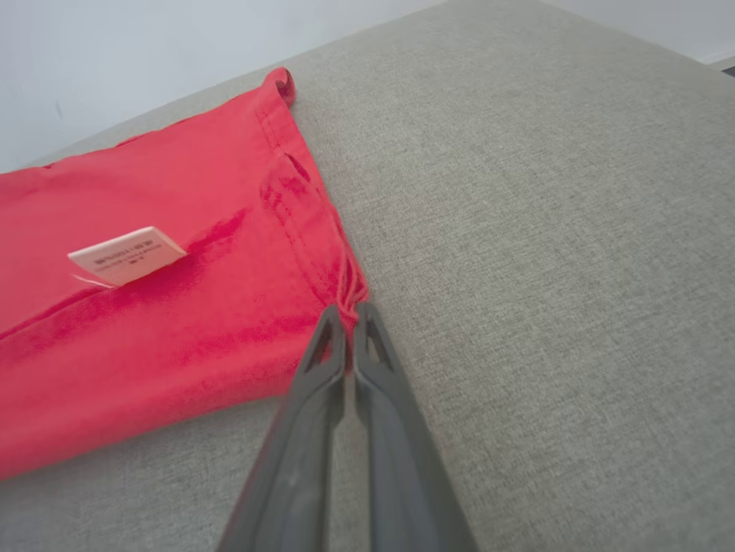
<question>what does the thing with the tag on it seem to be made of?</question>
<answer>soft fabric</answer>
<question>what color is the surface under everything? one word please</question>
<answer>gray</answer>
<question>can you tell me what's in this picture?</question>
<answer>a gripper is at the corner of a folded red cloth with a white label, lying on a gray textured surface.</answer>
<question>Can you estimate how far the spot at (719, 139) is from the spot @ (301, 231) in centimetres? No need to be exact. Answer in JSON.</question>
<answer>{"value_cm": 18}</answer>
